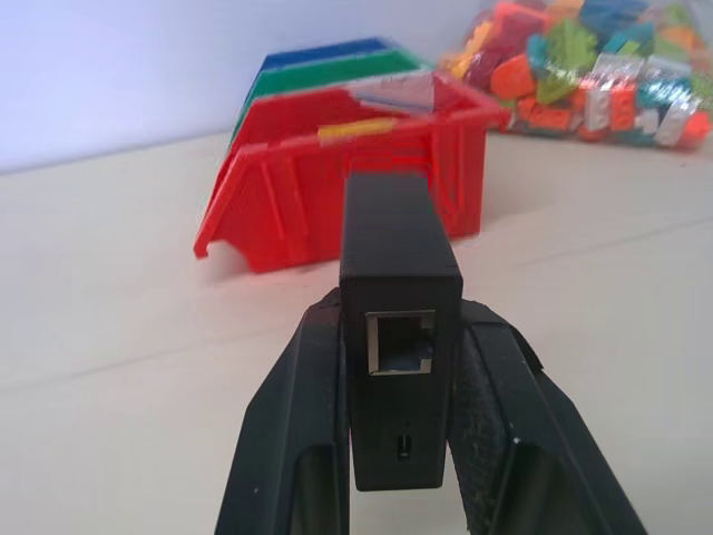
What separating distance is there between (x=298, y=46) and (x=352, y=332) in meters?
0.594

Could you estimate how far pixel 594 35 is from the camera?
1.251ft

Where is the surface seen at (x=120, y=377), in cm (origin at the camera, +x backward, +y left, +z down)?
(-22.9, 12.3, 5.7)

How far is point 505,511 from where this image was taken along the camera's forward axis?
2.49 inches

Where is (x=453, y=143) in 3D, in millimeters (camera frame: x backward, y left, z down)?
(-255, -57, -73)

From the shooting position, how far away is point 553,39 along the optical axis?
394 millimetres

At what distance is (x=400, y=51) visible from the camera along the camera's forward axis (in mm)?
439

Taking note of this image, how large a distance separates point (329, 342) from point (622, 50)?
0.420 meters

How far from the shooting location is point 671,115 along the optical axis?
1.134 feet

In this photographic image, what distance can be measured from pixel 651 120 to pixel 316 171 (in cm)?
28.9

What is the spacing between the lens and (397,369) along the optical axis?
76 mm

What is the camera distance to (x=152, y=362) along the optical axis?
0.773 feet

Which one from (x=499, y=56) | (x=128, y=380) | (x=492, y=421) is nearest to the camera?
(x=492, y=421)

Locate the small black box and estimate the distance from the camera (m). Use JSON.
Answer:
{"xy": [399, 322], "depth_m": 0.073}

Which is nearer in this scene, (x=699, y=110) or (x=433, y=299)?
(x=433, y=299)

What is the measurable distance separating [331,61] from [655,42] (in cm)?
28.7

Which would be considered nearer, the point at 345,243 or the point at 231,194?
the point at 345,243

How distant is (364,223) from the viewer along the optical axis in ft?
0.287
